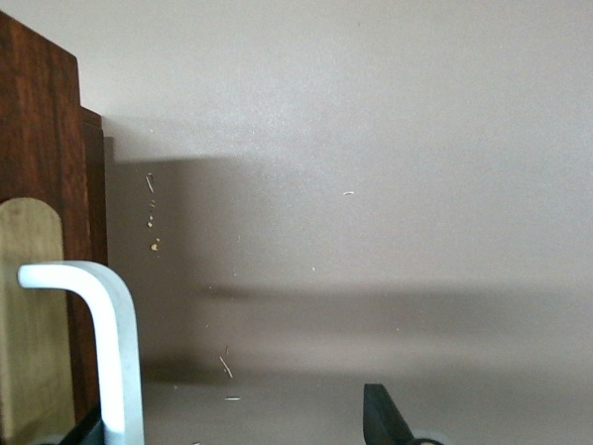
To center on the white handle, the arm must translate left.
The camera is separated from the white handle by 0.119 m.
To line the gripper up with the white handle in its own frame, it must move 0.055 m up.
